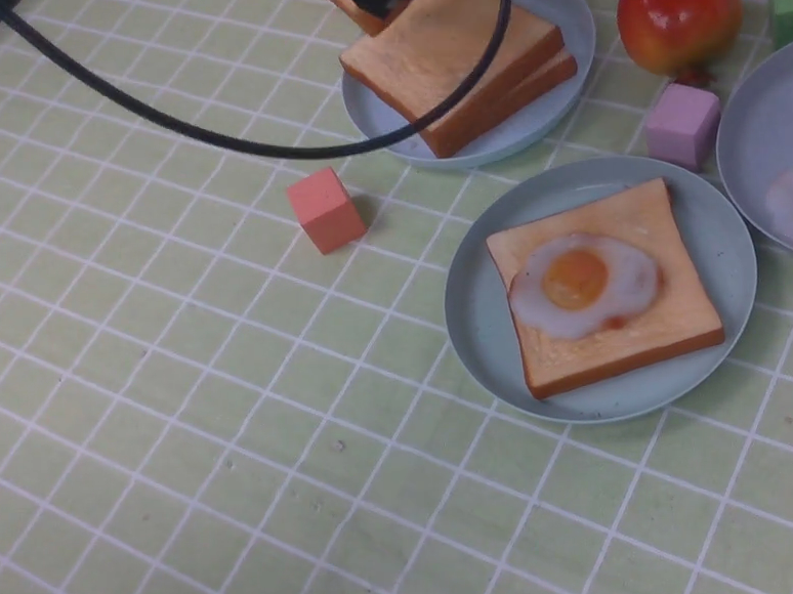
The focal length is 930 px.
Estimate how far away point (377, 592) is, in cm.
51.6
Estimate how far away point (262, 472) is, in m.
0.572
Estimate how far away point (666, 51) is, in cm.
58.9
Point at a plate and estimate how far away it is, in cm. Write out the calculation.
Position in the image: (622, 397)
Edge pixels: (445, 319), (756, 261)
Apparent size = sqrt((756 - 445)^2 + (319 - 261)^2) = 316 px
True size: about 18.8 cm
Distance = focal length * true size / apparent size = 930 * 18.8 / 316 = 55.3 cm
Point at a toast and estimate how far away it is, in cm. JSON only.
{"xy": [676, 328], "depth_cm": 52.4}
